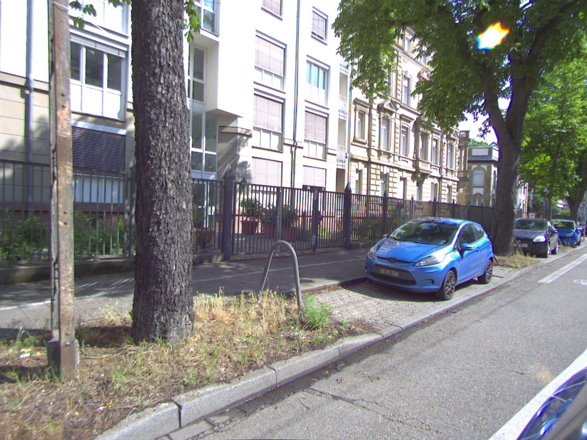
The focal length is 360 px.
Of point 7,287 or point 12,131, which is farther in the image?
point 12,131

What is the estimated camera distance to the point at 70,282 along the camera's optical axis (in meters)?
6.08

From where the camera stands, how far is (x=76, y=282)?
6139mm

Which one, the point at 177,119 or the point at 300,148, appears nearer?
the point at 177,119

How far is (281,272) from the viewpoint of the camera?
25.8 ft

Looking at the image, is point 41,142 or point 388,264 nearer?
point 388,264

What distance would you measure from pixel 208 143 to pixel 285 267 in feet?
38.0

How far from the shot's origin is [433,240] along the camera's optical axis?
9.02 meters

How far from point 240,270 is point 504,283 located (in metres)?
6.26

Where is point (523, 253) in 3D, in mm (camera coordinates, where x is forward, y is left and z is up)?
(13180, -7935, -1109)

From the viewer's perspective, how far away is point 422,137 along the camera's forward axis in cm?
3079

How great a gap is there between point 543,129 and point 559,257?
6.83m

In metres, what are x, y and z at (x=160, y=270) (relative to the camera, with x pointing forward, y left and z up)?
(7.49, 2.79, -1.02)

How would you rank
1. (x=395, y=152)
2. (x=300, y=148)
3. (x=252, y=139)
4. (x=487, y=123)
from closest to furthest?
(x=487, y=123) < (x=252, y=139) < (x=300, y=148) < (x=395, y=152)

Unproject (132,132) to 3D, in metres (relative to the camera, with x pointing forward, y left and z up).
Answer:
(13.04, 5.92, 3.10)

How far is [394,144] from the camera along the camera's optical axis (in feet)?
90.1

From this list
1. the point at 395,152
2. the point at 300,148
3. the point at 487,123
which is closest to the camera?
the point at 487,123

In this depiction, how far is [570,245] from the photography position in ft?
62.6

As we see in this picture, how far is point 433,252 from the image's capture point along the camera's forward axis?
6938mm

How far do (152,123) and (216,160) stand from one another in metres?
13.5

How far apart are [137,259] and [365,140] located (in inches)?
888

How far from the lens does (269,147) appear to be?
18032 mm

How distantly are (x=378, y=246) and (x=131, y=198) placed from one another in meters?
9.57
